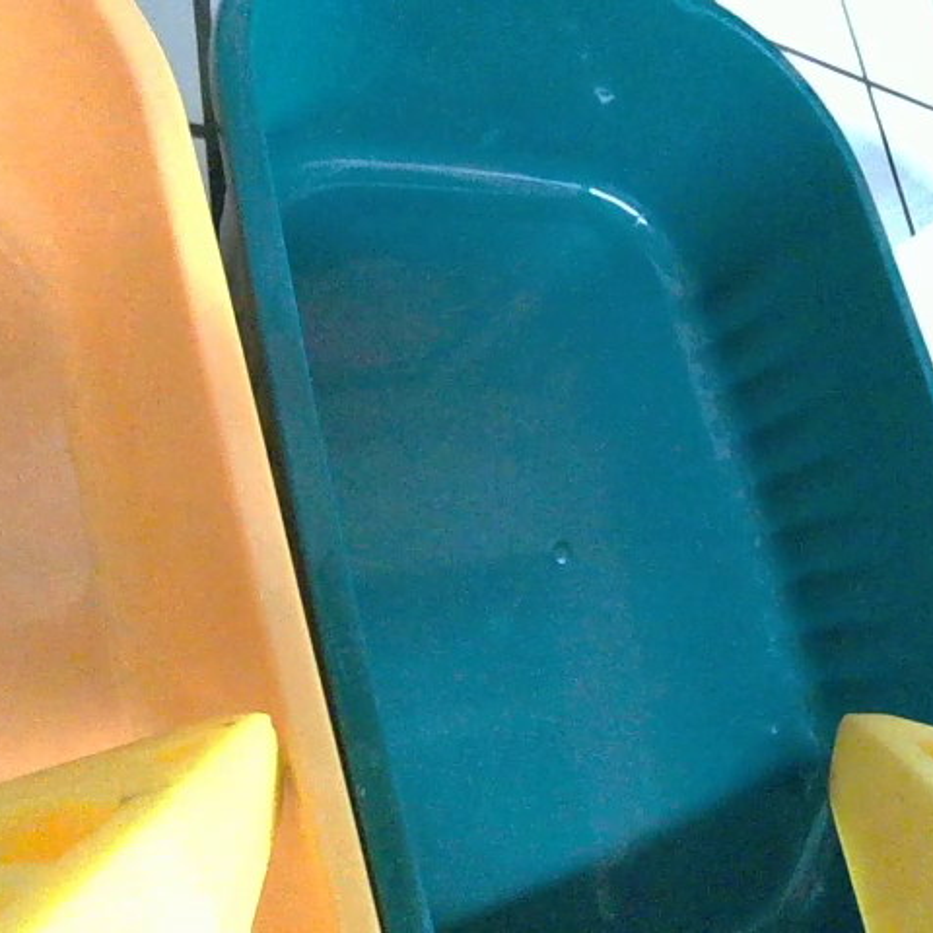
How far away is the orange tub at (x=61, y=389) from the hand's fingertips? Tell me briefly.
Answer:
Around 11.7 centimeters to the orange tub at (x=61, y=389).
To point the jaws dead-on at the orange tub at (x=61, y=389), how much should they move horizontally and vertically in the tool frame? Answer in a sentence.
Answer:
Go 9.3 centimeters to the left and 2.2 centimeters up.
